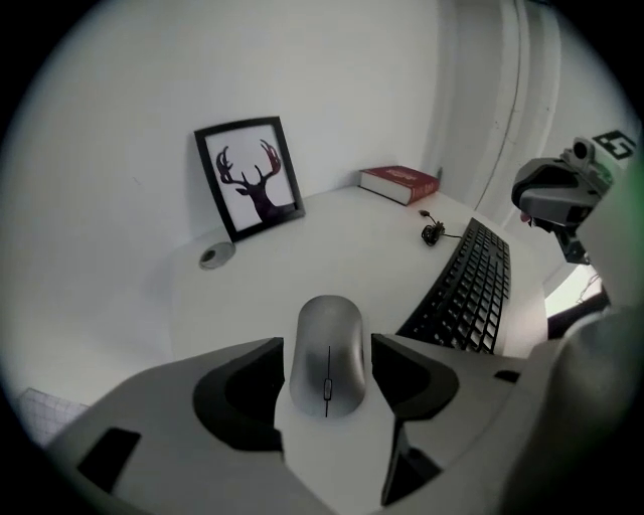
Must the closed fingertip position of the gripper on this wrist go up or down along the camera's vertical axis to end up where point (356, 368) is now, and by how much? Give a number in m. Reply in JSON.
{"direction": "down", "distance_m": 0.038}

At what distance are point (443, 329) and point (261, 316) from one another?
0.192 meters

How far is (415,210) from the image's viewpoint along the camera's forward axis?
0.336 meters

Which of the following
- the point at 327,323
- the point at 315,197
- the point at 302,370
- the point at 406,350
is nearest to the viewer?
the point at 406,350

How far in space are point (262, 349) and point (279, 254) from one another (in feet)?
0.560

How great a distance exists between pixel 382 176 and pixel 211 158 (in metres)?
0.392

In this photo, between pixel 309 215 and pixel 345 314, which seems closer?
pixel 345 314

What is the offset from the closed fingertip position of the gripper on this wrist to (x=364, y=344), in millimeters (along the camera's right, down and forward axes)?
(31, 30, 24)

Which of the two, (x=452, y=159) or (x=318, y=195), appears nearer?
(x=318, y=195)

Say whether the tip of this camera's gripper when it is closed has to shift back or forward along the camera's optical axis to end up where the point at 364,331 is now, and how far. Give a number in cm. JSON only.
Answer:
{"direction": "forward", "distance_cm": 3.4}

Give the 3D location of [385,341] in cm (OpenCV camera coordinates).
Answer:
(3.5, 4.7, 7.6)

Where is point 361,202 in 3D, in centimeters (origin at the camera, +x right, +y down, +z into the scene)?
(9.2, -13.9, 35.4)

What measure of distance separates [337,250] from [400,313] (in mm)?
124

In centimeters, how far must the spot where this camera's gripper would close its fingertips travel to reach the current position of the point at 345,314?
3.6

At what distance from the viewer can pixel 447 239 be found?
0.254 metres

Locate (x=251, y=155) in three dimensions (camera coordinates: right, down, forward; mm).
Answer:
(-126, -179, 216)

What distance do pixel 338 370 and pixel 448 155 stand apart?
1.211 meters

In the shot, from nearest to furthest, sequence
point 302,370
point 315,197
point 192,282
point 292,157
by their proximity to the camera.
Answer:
point 302,370, point 192,282, point 292,157, point 315,197

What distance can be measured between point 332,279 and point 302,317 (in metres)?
0.066

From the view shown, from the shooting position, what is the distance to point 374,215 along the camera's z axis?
0.308 m

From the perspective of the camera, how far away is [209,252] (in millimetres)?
227

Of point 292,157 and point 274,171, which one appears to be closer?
point 274,171

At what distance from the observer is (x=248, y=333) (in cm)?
14.1

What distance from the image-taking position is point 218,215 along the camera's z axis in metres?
0.269

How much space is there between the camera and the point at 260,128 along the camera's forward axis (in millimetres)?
207

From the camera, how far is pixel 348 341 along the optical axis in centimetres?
12.4

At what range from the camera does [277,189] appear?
0.854 ft
